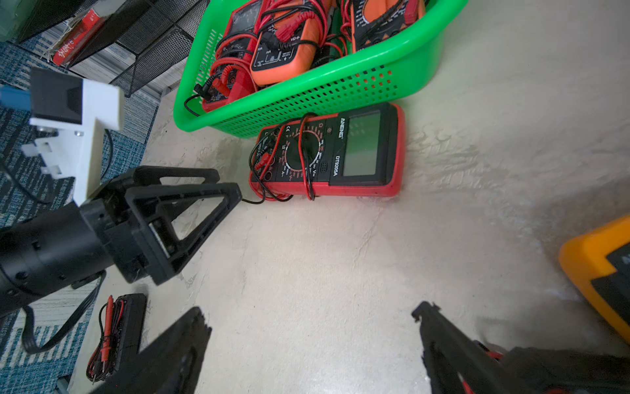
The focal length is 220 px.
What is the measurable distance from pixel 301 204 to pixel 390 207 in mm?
110

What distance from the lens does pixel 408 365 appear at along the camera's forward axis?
0.180 meters

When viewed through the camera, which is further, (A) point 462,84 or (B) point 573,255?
(A) point 462,84

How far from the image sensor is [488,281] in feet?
0.552

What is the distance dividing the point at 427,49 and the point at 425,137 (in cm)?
7.3

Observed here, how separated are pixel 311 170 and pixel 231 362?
0.240 metres

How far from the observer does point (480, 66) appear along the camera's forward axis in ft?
0.701

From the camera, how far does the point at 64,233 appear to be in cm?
16.5

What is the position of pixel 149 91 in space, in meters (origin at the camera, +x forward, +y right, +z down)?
(0.696, -0.509, -0.303)

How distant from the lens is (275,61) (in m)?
0.249

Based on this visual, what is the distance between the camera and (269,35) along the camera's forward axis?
25.0 centimetres

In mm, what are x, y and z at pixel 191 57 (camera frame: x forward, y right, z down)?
(356, -191, -207)

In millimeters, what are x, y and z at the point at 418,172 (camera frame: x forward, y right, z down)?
(217, 105, -21)

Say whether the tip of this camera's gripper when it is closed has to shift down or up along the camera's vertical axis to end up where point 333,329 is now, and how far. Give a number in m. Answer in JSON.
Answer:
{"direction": "down", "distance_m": 0.073}

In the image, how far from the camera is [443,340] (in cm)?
7.7

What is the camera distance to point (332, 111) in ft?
0.879

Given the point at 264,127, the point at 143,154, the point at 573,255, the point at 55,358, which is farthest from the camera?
the point at 143,154

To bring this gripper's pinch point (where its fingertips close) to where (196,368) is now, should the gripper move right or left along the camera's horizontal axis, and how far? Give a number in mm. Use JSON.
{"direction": "left", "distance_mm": 46}

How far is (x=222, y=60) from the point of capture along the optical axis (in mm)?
294

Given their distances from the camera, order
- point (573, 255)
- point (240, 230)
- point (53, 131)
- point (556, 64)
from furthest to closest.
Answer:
point (240, 230), point (556, 64), point (53, 131), point (573, 255)

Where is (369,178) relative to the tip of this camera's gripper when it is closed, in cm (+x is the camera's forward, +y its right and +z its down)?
(10.8, 5.3, -6.5)

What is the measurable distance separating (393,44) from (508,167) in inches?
5.18

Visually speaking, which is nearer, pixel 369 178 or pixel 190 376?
pixel 190 376

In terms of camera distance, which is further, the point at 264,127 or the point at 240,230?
the point at 240,230

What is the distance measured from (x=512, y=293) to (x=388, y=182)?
0.115 m

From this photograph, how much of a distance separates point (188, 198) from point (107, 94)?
9.1cm

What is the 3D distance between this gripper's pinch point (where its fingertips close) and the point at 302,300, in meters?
0.161
